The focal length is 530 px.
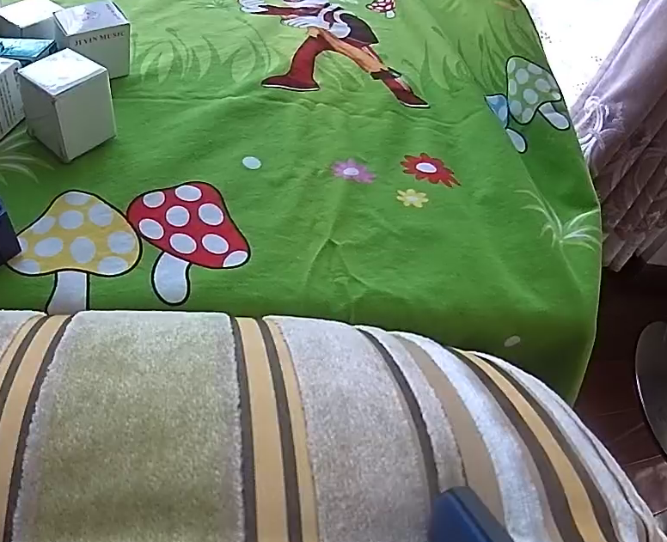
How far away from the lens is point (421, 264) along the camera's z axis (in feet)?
0.873

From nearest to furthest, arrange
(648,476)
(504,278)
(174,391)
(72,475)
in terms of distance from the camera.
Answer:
(72,475)
(174,391)
(504,278)
(648,476)

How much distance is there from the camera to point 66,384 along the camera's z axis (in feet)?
0.392

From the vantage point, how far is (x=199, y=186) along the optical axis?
0.262 meters

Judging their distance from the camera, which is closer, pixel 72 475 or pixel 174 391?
pixel 72 475

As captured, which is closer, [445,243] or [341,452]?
[341,452]

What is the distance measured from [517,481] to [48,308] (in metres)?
0.192

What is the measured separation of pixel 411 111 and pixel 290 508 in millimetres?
303

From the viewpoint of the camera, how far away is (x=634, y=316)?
1248mm

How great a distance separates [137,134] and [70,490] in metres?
0.226

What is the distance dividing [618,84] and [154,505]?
39.66 inches

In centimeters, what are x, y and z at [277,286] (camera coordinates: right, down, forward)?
(-2.5, 0.7, 23.5)

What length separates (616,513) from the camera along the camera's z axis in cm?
12.4

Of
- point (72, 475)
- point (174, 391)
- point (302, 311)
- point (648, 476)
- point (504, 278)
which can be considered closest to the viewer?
point (72, 475)

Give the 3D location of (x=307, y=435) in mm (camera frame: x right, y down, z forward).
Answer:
(-5, 39, 121)

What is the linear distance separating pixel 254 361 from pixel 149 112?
21.2 centimetres

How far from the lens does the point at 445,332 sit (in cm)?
25.4

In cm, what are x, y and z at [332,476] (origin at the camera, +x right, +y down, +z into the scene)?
(0.1, 4.6, 11.4)

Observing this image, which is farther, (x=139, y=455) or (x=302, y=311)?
(x=302, y=311)

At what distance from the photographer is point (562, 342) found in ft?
0.915

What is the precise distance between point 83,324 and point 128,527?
0.071 m

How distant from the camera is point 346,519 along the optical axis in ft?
0.353

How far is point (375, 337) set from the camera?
0.555ft
